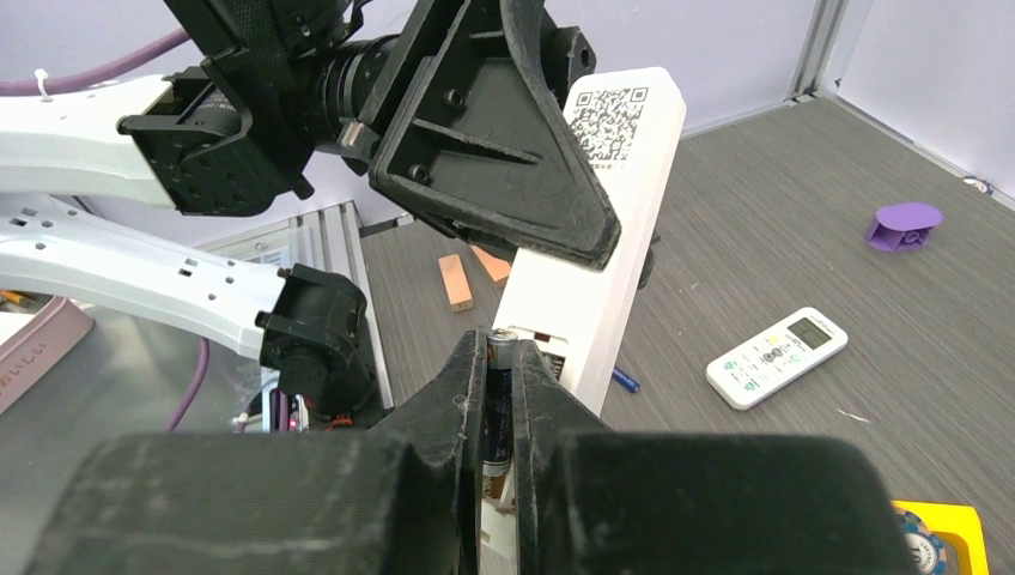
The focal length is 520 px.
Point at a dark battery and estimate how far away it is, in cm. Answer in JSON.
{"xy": [502, 340], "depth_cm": 13.6}
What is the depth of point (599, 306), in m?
0.14
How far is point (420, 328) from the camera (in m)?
0.56
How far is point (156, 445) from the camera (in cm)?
3.3
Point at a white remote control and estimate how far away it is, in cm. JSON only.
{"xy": [780, 353], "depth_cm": 46.1}
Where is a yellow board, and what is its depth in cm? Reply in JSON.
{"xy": [953, 520], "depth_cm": 36.3}
